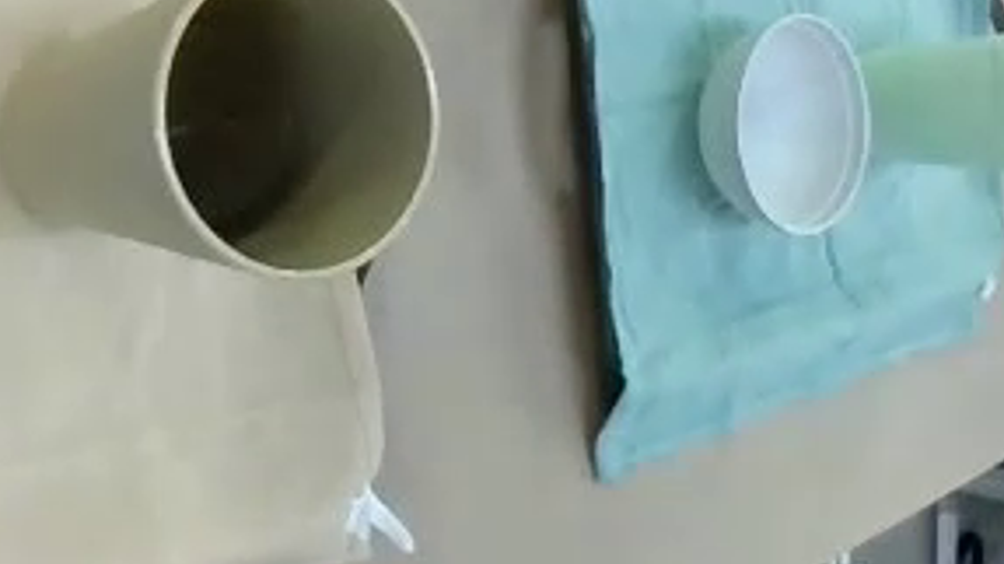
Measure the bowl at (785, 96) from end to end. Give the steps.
True size ≈ 11.1 cm
Edges: (775, 23), (790, 233)
Size in pixels = sqrt((790 - 775)^2 + (233 - 23)^2) = 211 px
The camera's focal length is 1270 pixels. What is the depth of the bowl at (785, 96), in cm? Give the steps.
Depth = focal length * true size / size in pixels = 1270 * 11.1 / 211 = 66.8 cm
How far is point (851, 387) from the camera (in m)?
0.785
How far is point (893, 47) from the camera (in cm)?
78.1
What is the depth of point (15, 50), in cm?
42.6
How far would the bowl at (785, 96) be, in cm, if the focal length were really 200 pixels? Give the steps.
Depth = focal length * true size / size in pixels = 200 * 11.1 / 211 = 10.5 cm
